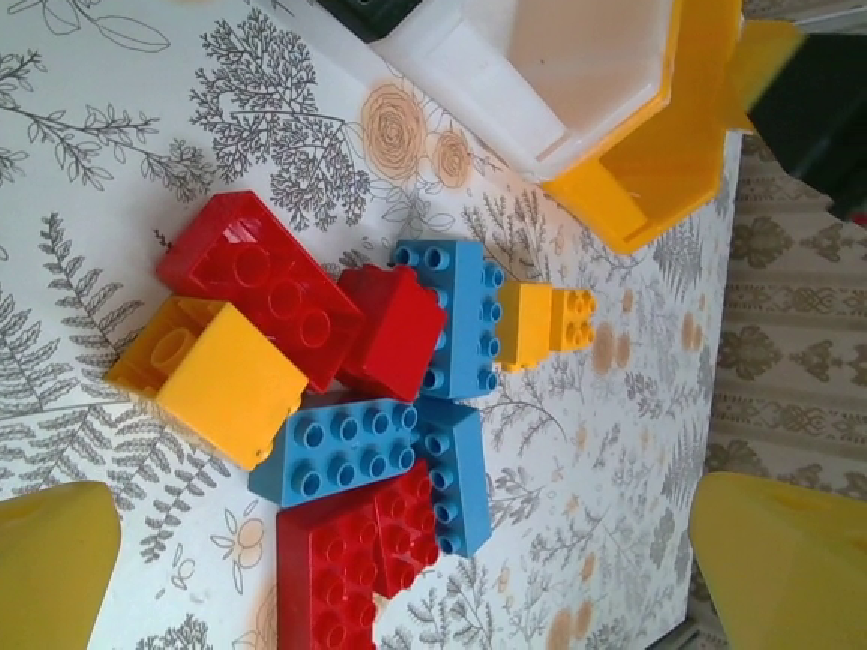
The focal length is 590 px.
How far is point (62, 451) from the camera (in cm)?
15.6
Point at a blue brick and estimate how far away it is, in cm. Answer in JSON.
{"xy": [449, 266], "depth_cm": 23.2}
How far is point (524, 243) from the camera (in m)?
0.33
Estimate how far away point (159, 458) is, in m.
0.18
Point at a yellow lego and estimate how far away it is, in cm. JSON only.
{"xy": [201, 358], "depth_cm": 15.0}
